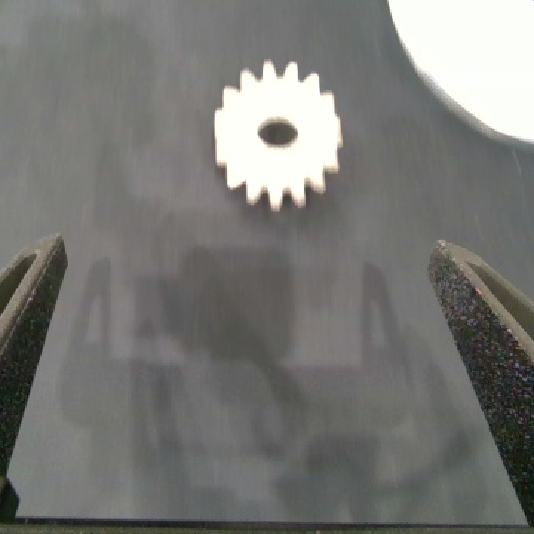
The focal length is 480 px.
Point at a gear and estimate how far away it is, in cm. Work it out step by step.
Location: (278, 138)
Endpoints: (278, 77), (278, 208)
Span in the image = 208 - 77 = 131 px
Physical span: about 4.3 cm
Depth = focal length * physical span / span in the image = 480 * 4.3 / 131 = 15.8 cm
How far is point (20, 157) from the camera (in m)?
0.182
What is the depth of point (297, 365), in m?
0.187
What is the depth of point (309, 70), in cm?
18.7
